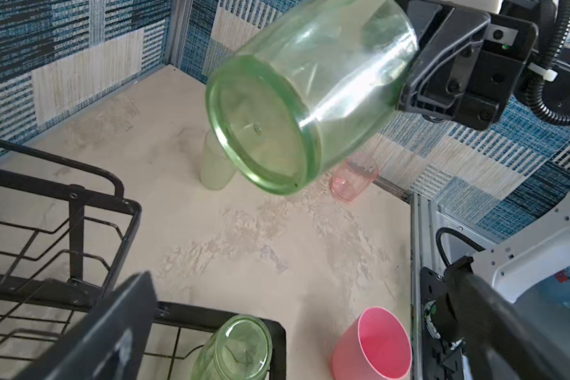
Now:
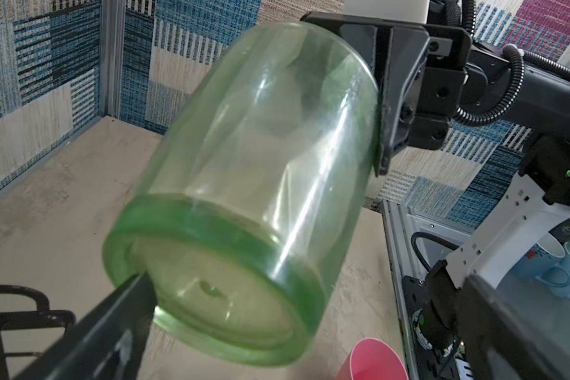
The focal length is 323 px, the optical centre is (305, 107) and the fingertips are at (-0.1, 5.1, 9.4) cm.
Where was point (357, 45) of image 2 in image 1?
[414, 10]
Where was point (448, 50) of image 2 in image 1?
[512, 40]
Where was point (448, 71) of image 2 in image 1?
[507, 59]
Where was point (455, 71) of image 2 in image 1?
[514, 61]
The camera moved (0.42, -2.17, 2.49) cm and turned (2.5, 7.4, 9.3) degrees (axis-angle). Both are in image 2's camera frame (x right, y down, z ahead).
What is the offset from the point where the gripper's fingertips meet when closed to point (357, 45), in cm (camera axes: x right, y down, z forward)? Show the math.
In image 1: (414, 10)
Lens distortion: small, but non-square pixels can throw off triangulation
Depth by eye ≈ 16.6 cm
Right of the camera ≈ 2.7 cm
Down from the camera ≈ -3.0 cm
From the fingertips = (right, down, depth) − fingertips = (2.7, -3.0, 16.6) − (-0.1, 5.1, 9.4) = (2.8, -8.1, 7.2) cm
Between the fingers? no
